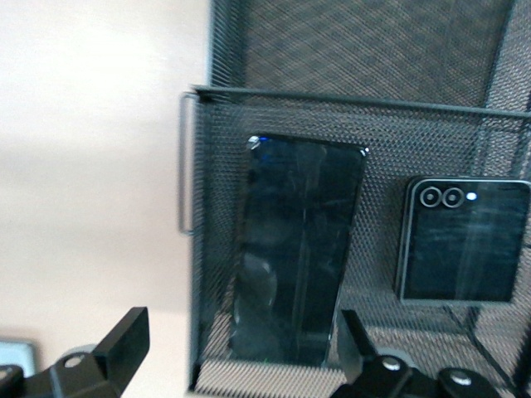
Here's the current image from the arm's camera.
<question>When the wrist drifts left in the image from above the black flip phone at column 465, row 240, is it going away from or toward the slim black slab phone at column 294, row 283?</question>
<answer>toward</answer>
<question>With a horizontal ruler's zero at the left edge of the photo, which has the larger reading, the black flip phone at column 465, row 240 or the slim black slab phone at column 294, row 283?</question>
<answer>the black flip phone</answer>
